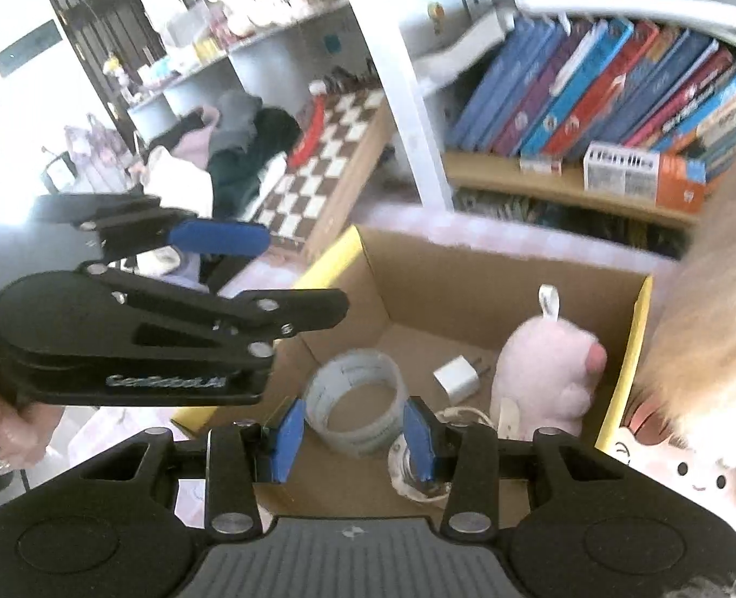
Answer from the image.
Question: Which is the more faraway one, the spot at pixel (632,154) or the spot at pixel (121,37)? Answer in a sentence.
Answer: Of the spot at pixel (632,154) and the spot at pixel (121,37), the one with the larger depth is the spot at pixel (121,37).

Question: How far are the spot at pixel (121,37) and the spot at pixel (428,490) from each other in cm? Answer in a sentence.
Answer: The real-world distance between the spot at pixel (121,37) and the spot at pixel (428,490) is approximately 199.0cm.

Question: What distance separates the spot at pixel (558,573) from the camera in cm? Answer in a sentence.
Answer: Looking through the camera, the spot at pixel (558,573) is about 4.2cm away.

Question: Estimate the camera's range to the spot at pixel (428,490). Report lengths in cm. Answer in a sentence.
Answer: In camera coordinates, the spot at pixel (428,490) has a depth of 24.2cm.

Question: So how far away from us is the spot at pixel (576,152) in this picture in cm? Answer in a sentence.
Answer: Seen from the camera, the spot at pixel (576,152) lies at a depth of 42.1cm.

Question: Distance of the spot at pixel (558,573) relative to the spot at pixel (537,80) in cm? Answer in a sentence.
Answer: In the real scene, the spot at pixel (537,80) and the spot at pixel (558,573) are separated by 49.2cm, point to point.

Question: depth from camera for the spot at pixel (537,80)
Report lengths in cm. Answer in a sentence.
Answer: The camera depth at the spot at pixel (537,80) is 39.5cm.

